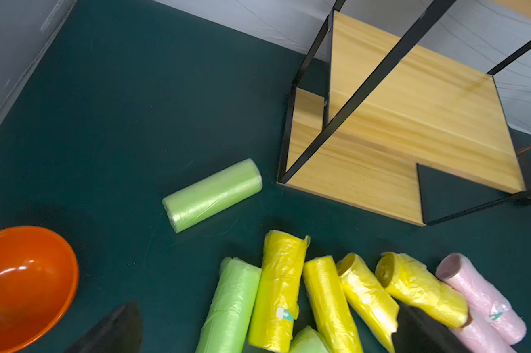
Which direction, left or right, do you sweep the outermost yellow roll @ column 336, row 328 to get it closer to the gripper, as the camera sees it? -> left
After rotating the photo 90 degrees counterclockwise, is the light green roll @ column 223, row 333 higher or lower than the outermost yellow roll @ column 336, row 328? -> lower
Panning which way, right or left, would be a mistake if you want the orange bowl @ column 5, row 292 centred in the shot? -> right
